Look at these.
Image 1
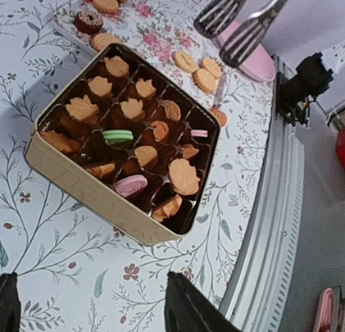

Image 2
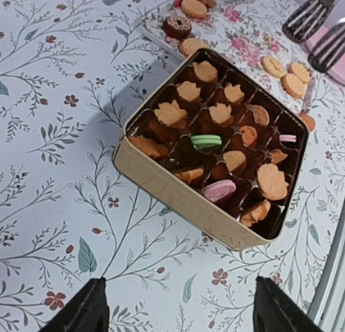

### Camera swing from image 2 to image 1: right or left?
Right.

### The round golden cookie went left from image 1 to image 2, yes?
No.

